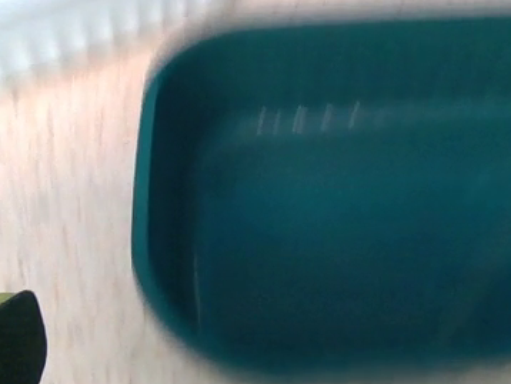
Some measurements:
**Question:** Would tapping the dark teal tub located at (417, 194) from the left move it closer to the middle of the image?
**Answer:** No

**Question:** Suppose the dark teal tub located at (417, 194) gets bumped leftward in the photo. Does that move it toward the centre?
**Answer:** Yes

